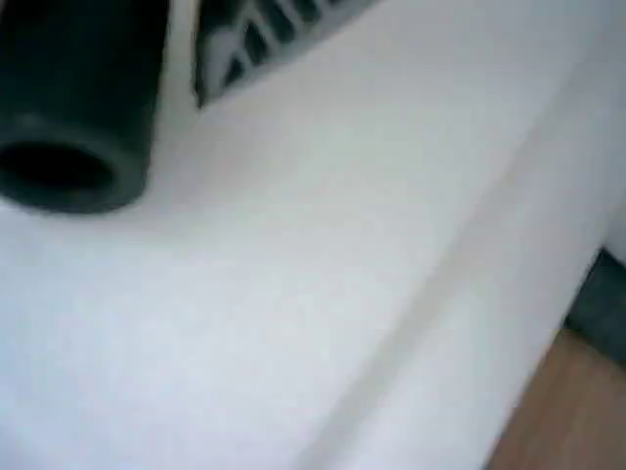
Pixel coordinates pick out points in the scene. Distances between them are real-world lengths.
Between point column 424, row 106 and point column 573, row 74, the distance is 4 centimetres.
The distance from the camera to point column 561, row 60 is 11 centimetres.
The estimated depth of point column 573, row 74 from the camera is 11 centimetres.
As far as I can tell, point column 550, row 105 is 12 centimetres from the camera.
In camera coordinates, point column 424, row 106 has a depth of 12 centimetres.
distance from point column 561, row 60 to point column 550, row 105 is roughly 1 centimetre
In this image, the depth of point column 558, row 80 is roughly 11 centimetres.
